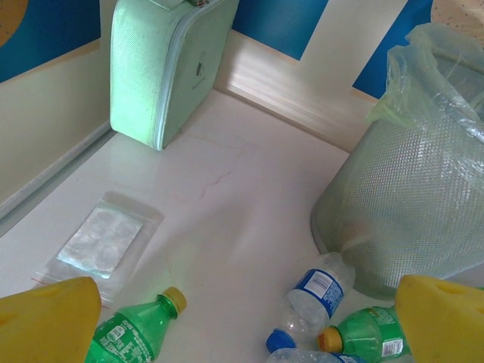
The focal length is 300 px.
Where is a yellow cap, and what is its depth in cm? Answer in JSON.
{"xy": [330, 342], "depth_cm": 34.2}
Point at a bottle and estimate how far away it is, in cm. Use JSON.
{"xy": [306, 309], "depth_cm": 35.1}
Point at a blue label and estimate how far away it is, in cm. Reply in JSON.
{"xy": [316, 283], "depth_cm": 37.1}
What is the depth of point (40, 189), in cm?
41.2
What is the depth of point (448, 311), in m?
0.07
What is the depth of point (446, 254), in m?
0.34
